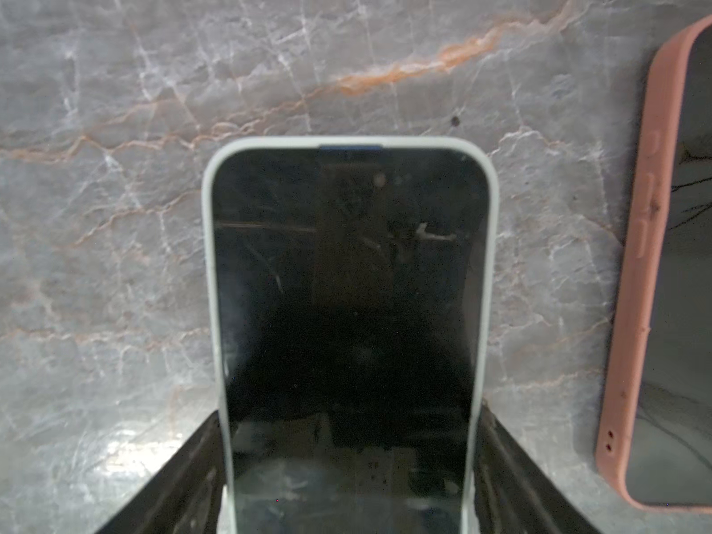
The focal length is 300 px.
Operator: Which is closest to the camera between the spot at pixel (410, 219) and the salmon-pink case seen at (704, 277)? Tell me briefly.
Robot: The nearer one is the spot at pixel (410, 219).
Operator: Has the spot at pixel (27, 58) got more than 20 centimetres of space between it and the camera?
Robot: no
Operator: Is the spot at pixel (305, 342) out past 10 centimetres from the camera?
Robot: no
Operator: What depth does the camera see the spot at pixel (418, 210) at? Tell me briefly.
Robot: Roughly 7.8 centimetres.
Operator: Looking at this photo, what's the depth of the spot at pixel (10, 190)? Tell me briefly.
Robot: Around 9.1 centimetres.
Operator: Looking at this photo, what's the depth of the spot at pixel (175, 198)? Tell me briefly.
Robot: Looks like 9.5 centimetres.
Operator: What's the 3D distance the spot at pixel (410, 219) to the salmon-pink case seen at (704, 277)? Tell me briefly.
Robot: Just about 10.3 centimetres.
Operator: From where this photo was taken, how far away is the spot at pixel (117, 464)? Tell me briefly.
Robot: 10.3 centimetres.
